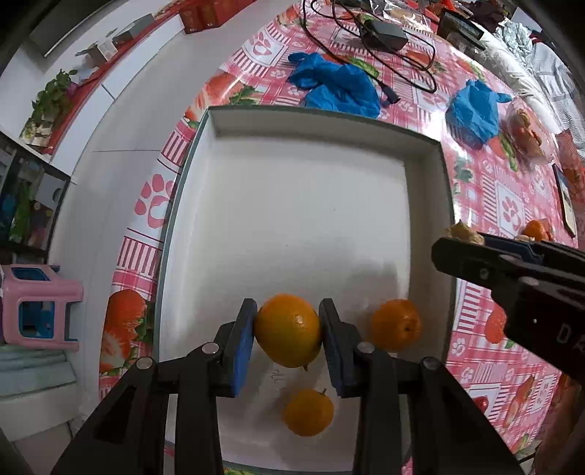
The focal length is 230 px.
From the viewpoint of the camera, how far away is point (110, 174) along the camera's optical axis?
32.88 inches

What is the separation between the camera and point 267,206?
0.177 meters

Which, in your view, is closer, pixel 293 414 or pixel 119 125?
pixel 293 414

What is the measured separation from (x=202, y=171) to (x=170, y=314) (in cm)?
12.1

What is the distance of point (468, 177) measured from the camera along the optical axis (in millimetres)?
183

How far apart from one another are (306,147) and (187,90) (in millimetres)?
1200

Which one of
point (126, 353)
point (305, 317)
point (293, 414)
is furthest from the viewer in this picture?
point (126, 353)

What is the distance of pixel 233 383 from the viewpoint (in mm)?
65

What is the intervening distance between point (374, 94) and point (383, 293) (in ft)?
0.637

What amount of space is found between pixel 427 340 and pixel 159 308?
0.203m

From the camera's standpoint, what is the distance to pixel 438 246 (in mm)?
103

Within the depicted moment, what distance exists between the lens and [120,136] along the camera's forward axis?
2.869 ft

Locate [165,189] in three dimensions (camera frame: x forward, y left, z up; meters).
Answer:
(0.170, 0.105, 0.052)

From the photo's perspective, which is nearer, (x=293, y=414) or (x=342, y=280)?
(x=293, y=414)

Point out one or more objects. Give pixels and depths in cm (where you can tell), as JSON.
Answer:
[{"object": "white tray", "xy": [205, 145], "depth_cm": 17.0}, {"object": "pink stool", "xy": [38, 303]}]

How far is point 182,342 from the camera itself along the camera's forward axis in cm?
15.9

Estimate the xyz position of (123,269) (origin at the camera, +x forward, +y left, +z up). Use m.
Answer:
(0.147, 0.133, -0.017)

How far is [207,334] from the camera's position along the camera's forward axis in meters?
0.160
